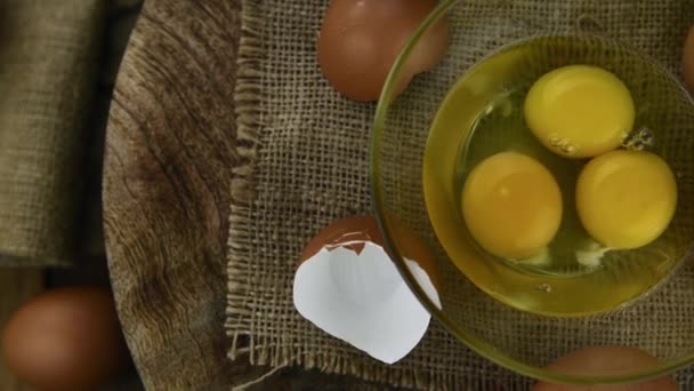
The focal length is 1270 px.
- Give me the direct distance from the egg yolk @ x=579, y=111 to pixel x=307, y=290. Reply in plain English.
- Between the egg yolk @ x=579, y=111 and pixel x=307, y=290, the distance is 10.6 cm.
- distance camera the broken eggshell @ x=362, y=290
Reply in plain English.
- Along the camera's viewing axis, the broken eggshell @ x=362, y=290 is 41.7 cm out.
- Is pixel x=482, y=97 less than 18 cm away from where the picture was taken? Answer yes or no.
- no
